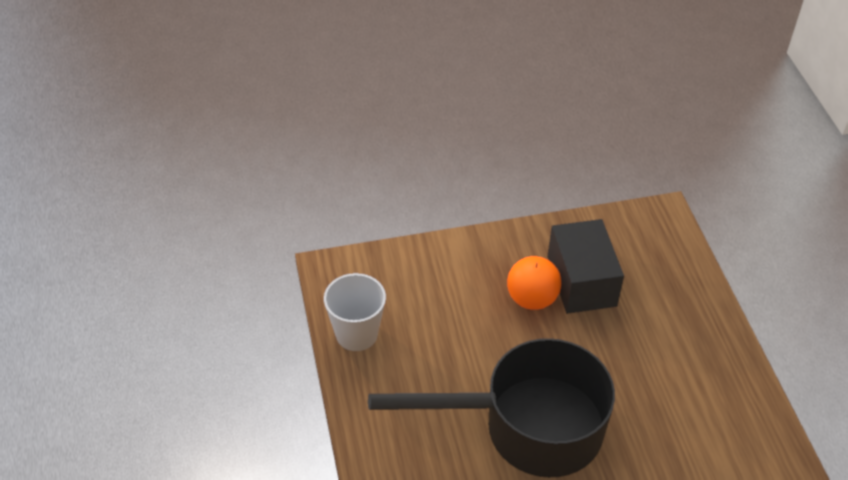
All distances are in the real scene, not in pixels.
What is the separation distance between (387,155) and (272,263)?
0.447 meters

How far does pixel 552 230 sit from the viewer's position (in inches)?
69.10

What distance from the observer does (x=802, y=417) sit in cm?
237.9

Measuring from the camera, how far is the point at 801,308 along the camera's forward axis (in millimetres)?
2570

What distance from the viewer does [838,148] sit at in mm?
2916

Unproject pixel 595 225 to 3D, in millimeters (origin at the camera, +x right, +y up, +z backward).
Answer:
(267, 23, -1756)

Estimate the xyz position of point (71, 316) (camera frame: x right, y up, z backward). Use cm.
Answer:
(-79.2, -17.2, -253.4)

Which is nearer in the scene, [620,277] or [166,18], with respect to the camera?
[620,277]

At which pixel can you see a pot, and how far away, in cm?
(536, 404), 162.4 cm

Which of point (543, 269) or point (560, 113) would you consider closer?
point (543, 269)

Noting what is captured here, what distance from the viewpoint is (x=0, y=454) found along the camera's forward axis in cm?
230.1

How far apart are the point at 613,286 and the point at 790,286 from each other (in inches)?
42.05

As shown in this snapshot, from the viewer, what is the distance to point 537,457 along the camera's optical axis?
1.513 meters

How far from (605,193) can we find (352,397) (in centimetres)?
133.8

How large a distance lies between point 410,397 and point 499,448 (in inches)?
6.34

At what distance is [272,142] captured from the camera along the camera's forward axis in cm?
291.0

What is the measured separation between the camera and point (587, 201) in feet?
9.132

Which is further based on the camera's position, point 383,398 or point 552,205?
point 552,205
